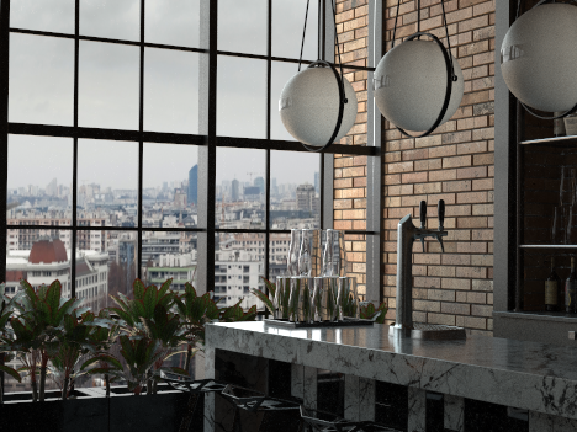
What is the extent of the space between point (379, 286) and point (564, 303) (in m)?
1.32

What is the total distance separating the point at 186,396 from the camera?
5849 mm

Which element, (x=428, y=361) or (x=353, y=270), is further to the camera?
(x=353, y=270)

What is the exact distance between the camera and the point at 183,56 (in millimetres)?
6515

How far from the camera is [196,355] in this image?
257 inches

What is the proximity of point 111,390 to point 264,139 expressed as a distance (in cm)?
181

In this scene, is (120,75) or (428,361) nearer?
(428,361)

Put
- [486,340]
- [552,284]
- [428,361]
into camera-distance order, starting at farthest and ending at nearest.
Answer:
1. [552,284]
2. [486,340]
3. [428,361]

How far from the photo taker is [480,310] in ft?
20.3

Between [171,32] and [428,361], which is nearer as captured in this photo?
[428,361]

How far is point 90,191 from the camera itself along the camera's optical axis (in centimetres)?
622

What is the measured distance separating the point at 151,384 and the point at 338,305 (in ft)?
5.17

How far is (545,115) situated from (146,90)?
2305 millimetres

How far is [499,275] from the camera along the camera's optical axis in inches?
238

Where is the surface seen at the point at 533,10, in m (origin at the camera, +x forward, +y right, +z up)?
(3.37, 0.76, 0.64)

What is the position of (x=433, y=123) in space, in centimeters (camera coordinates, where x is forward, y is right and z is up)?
(399, 53, 34)

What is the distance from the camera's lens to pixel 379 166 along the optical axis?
7.10m

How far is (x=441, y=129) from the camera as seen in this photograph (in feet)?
21.5

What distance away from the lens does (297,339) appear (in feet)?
13.5

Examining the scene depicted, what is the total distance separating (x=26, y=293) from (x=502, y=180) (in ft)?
8.63

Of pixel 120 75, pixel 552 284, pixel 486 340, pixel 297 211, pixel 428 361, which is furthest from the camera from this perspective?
pixel 297 211

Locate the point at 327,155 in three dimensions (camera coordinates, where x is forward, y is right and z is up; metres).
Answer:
(6.98, 0.25, 0.39)

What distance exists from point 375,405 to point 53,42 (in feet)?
10.3
